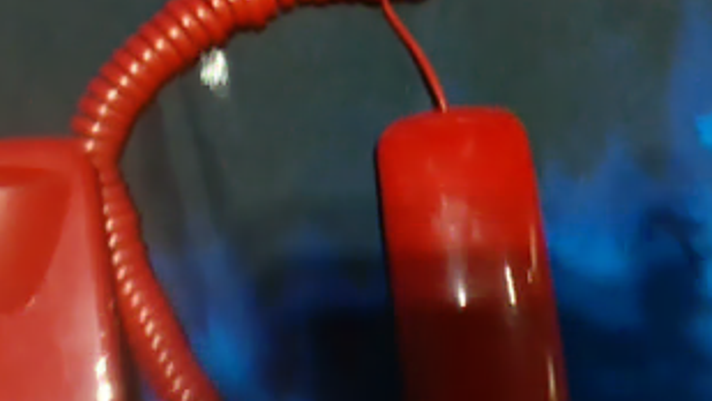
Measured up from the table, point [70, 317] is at 1.1 inches.
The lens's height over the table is 12.7 inches.
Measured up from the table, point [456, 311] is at 1.1 inches.
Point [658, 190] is 0.0 inches above the table.
